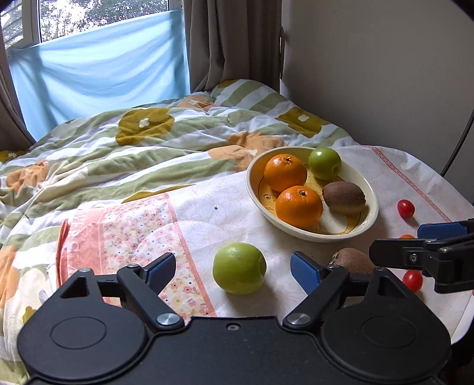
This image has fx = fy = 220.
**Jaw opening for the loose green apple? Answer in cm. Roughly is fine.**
Looks like 5 centimeters.

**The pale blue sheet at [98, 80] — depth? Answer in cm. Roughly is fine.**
The pale blue sheet sits about 103 centimeters away.

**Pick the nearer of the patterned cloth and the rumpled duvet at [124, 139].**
The closer one is the patterned cloth.

